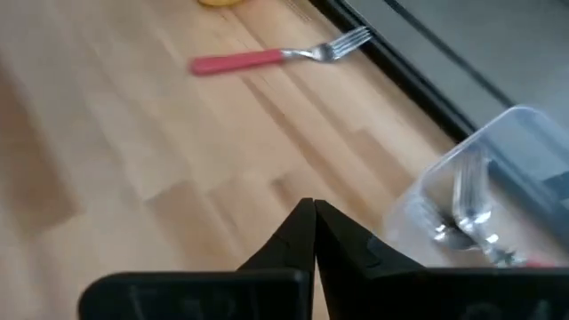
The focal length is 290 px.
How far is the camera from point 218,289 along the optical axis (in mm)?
35

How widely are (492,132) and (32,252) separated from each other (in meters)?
0.364

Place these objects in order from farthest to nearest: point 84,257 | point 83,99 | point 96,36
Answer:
point 96,36, point 83,99, point 84,257

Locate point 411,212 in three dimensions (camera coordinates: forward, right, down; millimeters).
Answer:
(253, 106, 46)

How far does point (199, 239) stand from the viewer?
0.740 feet

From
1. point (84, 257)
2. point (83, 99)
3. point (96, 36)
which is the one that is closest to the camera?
point (84, 257)

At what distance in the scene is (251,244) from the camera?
22.9cm

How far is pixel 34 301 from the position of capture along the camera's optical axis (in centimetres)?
19.5

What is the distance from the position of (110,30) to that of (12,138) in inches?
5.56

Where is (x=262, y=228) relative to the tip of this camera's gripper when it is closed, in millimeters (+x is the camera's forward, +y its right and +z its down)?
(126, -33, 37)

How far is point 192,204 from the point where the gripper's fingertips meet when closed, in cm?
15.7

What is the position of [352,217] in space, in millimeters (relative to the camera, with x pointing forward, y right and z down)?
(248, 54, 49)

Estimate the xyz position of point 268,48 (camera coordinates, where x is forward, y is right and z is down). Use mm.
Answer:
(319, -24, -123)

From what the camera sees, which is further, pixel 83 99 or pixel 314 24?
pixel 314 24

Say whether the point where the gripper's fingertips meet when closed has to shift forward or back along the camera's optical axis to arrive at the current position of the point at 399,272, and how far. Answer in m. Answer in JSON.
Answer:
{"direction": "back", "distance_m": 0.053}

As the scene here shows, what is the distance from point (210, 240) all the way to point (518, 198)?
28.0 cm

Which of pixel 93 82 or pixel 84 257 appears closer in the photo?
pixel 84 257

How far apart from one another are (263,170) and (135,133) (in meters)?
0.119

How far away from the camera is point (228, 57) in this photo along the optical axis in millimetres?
300

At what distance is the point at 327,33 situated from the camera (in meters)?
0.340

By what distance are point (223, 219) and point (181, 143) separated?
80mm

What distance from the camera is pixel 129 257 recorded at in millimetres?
214

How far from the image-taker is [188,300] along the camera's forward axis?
36 millimetres

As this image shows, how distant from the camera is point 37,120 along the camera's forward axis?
0.821 feet

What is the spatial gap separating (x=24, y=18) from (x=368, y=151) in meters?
0.376

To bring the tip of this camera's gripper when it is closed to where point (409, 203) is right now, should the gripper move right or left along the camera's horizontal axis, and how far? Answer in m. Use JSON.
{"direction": "right", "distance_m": 0.096}

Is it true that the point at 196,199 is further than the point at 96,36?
No
